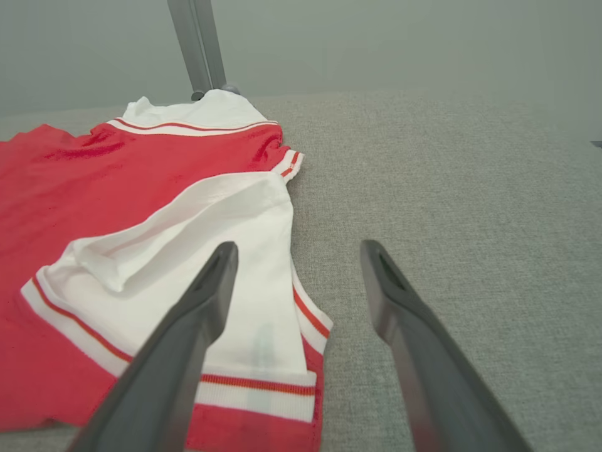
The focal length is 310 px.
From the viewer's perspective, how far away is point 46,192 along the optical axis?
0.22 meters

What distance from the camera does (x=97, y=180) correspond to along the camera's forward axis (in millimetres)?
232

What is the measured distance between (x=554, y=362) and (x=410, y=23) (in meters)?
0.61

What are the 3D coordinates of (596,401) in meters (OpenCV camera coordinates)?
(0.138, 0.082, 0.142)

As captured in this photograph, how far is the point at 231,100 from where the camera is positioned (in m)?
0.33

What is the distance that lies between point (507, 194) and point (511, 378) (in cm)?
13.6

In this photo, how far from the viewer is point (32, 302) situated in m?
0.15

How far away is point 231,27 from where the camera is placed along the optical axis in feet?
1.84

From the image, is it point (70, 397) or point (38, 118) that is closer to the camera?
point (70, 397)

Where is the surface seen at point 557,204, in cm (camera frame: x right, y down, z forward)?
(18.4, -1.6, 22.5)

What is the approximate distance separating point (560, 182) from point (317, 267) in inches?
8.24

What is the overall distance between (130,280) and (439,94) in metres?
0.35

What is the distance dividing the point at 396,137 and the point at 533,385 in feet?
0.67

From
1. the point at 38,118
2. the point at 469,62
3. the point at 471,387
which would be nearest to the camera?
the point at 471,387

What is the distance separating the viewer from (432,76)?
25.40 inches

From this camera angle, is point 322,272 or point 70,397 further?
point 322,272

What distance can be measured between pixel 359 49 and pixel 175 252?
0.59 metres

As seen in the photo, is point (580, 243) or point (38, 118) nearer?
point (580, 243)

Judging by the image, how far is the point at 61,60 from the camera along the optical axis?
22.38 inches

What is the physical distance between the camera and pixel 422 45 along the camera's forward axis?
23.60 inches

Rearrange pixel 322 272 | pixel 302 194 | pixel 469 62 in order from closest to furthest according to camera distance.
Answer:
pixel 322 272 → pixel 302 194 → pixel 469 62

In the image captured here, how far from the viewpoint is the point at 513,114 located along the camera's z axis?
317 mm

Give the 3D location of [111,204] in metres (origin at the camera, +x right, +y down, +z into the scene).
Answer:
(-0.137, -0.015, 0.213)
